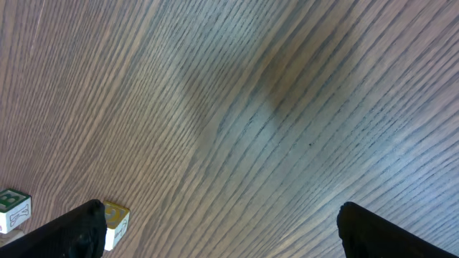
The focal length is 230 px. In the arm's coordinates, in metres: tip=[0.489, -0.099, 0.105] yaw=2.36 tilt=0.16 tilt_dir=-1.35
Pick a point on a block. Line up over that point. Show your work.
Block: pixel (15, 200)
Spot straight below the gripper: (245, 126)
Error right in the image ~ -0.253 m
Error up in the image ~ -0.099 m
Image right, in the arm's axes = (cos(yaw), sin(yaw)) = (cos(2.36), sin(2.36)) = (-0.710, 0.704)
Image up, in the arm's axes = (-sin(yaw), cos(yaw)) = (-0.704, -0.710)
Move = error right * image right + error up * image up = -0.253 * (-0.710, 0.704) + (-0.099) * (-0.704, -0.710) = (0.249, -0.108) m
Goal = tip + move = (0.489, -0.099) + (0.249, -0.108) = (0.738, -0.207) m
Length of the move = sqrt(0.249**2 + (-0.108)**2) = 0.271 m
Lined up before moving (within 0.02 m)? 0.271 >= 0.02, so no
